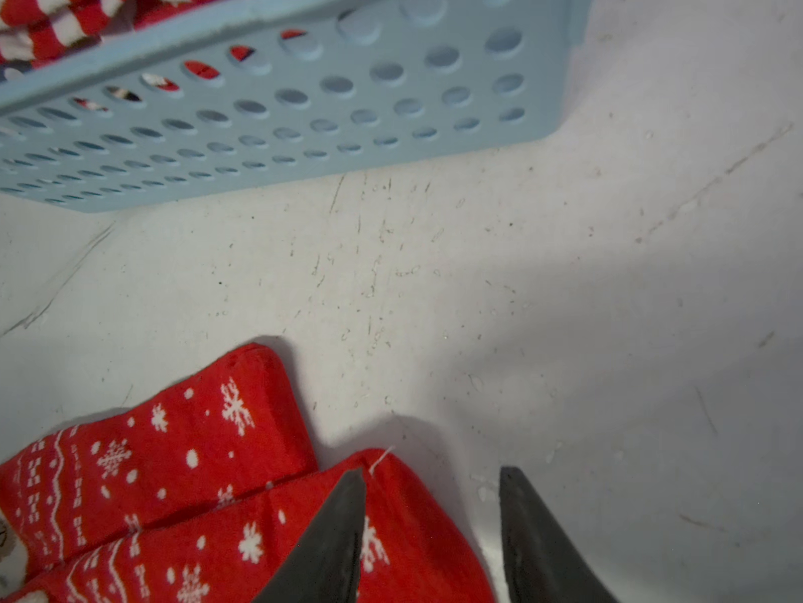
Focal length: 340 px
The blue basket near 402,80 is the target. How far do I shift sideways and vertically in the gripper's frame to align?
Move the gripper 0.8 cm to the left and 9.5 cm up.
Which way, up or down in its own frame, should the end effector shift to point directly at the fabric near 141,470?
For pointing at the fabric near 141,470, the required vertical shift in the gripper's own frame is down.
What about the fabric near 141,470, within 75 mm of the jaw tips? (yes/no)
no
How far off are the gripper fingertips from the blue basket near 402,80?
Close to 10.4 cm.
